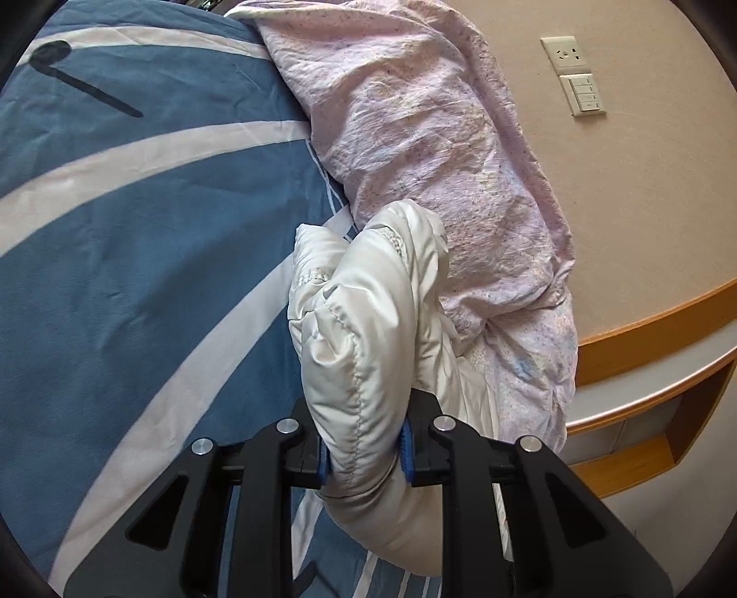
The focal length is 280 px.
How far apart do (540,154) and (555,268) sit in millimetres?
213

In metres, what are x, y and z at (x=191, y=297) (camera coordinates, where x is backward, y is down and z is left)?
(-0.138, 0.000, 0.098)

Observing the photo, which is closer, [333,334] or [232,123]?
[333,334]

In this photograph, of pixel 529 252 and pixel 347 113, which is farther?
pixel 529 252

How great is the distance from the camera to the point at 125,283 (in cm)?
10.1

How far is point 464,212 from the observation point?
1.092 feet

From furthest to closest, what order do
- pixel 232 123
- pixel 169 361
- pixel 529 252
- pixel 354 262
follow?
1. pixel 529 252
2. pixel 232 123
3. pixel 169 361
4. pixel 354 262

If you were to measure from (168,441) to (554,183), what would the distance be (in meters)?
0.62

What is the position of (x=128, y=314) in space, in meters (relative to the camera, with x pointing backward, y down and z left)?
(-0.100, 0.008, 0.114)

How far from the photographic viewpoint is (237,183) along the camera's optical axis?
0.19 m

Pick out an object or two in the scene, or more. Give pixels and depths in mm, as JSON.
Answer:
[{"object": "crumpled pink quilt", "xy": [438, 152], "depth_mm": 305}, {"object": "blue striped bedsheet", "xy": [138, 230], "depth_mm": 111}, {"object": "puffer jacket", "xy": [369, 322], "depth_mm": 78}]

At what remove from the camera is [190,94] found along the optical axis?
0.15 metres

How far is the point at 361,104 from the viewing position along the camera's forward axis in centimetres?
26.6

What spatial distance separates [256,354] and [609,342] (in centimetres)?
75.6

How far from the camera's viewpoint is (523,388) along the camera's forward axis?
49.8 centimetres

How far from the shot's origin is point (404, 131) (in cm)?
28.6

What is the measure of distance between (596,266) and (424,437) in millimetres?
621

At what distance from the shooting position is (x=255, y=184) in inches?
8.14
